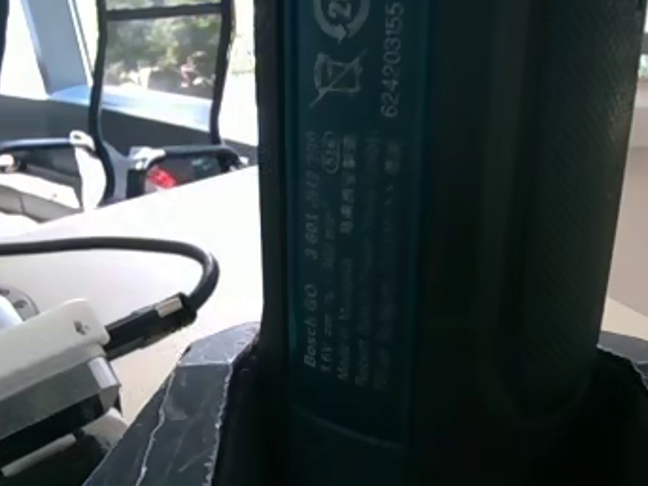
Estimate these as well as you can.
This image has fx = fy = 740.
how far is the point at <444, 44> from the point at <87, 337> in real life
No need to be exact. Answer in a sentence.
It's about 8 inches.
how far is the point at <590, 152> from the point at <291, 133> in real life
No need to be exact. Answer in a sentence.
It's about 1 inch.
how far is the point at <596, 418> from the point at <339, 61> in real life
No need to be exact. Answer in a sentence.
It's about 2 inches.
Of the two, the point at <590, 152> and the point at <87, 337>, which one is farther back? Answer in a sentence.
The point at <87, 337> is more distant.
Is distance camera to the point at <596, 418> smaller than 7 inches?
Yep
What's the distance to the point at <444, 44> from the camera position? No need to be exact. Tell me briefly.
Somewhere near 2 inches.
